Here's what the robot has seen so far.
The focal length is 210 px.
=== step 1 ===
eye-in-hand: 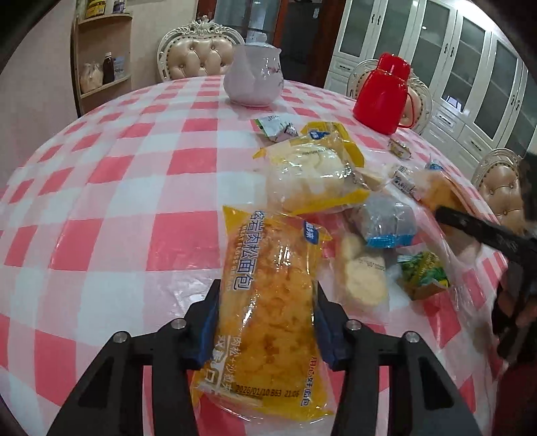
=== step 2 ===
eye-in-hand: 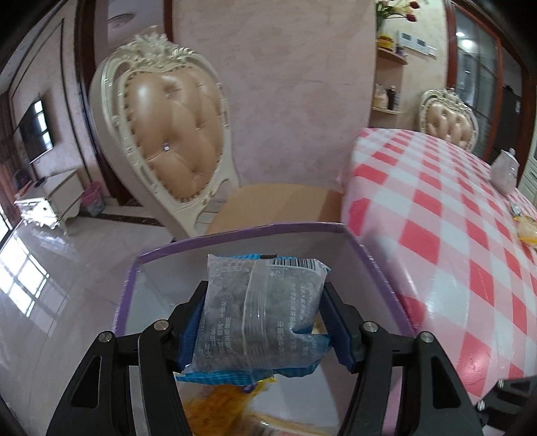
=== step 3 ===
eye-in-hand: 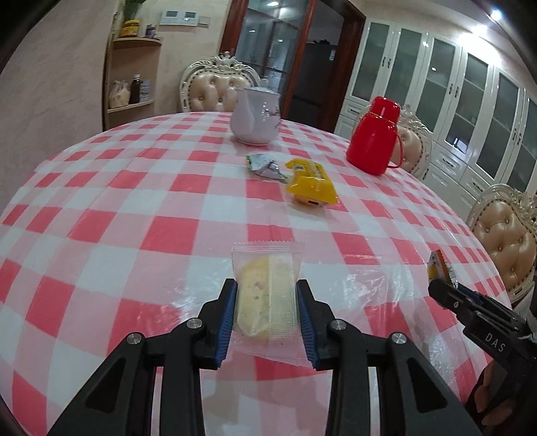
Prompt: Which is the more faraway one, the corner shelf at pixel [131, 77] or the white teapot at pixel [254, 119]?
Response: The corner shelf.

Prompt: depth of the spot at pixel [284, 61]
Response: It's 136.9 centimeters away.

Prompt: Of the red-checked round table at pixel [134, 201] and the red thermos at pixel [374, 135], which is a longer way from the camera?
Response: Farther: the red thermos

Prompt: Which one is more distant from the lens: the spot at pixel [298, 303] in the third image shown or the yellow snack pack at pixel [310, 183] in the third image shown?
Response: The yellow snack pack at pixel [310, 183] in the third image shown lies farther out.

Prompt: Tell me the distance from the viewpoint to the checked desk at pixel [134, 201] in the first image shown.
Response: It's about 16.4 centimeters away.

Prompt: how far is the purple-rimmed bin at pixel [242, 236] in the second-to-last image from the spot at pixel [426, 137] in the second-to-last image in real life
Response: approx 87.7 centimeters

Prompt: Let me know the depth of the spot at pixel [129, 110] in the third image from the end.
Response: 32.4 centimeters, roughly.

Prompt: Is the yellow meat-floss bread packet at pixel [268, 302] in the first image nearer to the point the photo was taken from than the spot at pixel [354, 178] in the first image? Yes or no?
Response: yes

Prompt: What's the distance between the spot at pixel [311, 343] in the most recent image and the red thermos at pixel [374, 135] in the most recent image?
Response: It comes to 56.7 centimeters.

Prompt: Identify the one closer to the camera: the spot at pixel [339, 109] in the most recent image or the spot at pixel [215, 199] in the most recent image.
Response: The spot at pixel [215, 199] in the most recent image is in front.

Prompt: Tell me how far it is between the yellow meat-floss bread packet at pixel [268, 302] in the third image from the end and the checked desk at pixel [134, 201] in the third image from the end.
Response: Somewhere around 15.6 centimeters.

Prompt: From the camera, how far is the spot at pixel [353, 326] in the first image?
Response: Maybe 7.4 centimeters.

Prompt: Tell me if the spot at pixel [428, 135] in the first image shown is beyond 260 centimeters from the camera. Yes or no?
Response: no

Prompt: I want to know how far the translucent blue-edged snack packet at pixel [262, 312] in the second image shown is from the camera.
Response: Depth: 8.5 centimeters.

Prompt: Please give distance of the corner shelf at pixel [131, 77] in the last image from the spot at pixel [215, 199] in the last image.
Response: 101.9 centimeters

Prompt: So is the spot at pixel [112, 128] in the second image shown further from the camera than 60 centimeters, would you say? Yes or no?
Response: no

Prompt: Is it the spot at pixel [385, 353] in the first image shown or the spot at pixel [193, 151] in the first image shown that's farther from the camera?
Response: The spot at pixel [193, 151] in the first image shown is the more distant one.

